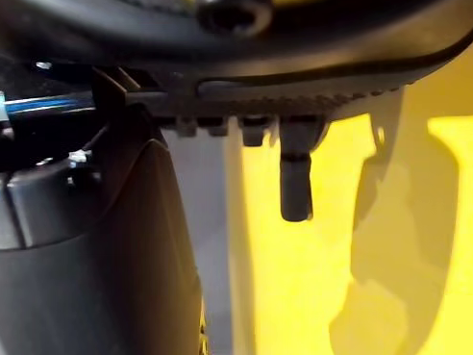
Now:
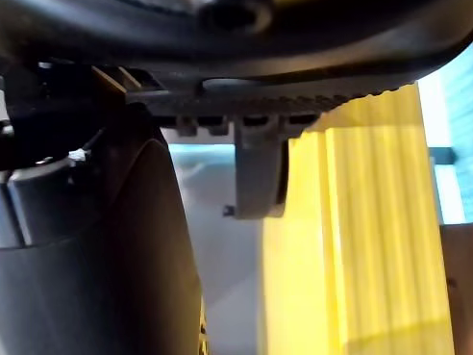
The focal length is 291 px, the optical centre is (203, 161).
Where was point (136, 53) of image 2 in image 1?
on the gripper
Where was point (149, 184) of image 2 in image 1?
on the gripper
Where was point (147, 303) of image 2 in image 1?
on the gripper
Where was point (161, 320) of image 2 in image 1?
on the gripper
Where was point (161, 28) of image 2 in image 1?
moved
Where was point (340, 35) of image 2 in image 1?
on the gripper
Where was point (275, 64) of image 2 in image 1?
on the gripper
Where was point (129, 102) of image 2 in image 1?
on the gripper
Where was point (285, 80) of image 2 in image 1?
on the gripper
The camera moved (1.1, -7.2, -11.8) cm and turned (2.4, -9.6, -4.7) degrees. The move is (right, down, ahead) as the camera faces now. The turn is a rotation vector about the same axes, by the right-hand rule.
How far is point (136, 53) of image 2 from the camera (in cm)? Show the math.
Match in image 1: it moves with the camera, so can't triangulate
Depth by eye ≈ 5.4 cm
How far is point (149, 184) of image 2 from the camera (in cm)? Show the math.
Match in image 1: it moves with the camera, so can't triangulate
Depth by eye ≈ 6.3 cm
